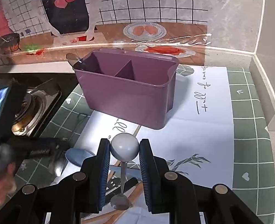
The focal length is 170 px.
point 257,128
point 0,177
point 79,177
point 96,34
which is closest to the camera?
point 79,177

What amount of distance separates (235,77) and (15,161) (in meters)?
0.47

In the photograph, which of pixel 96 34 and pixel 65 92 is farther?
pixel 96 34

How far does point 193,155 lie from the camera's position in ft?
0.90

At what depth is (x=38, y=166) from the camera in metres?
0.28

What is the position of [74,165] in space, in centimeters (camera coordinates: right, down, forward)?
(-11.4, 10.0, 28.4)

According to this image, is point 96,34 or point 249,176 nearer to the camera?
point 249,176

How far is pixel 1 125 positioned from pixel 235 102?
1.367 feet

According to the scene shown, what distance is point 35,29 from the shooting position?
475mm

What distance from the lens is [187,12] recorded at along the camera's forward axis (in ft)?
1.13

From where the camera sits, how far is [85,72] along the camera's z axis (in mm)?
287

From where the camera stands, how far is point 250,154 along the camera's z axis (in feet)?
0.81

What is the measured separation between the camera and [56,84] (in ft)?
1.28

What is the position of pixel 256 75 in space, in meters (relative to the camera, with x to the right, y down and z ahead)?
(0.299, -0.085, 0.336)

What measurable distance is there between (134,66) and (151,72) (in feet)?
0.12

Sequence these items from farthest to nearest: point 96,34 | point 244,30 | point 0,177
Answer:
point 96,34 > point 244,30 > point 0,177

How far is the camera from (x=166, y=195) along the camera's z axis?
73 mm

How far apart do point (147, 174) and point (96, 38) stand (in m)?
0.47

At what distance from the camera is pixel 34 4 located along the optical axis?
39.5cm

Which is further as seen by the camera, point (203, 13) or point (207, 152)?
point (203, 13)

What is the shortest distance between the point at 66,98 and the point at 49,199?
35.4 centimetres

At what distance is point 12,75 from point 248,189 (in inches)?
32.47

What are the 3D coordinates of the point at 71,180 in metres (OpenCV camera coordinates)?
(-0.031, 0.034, 0.073)
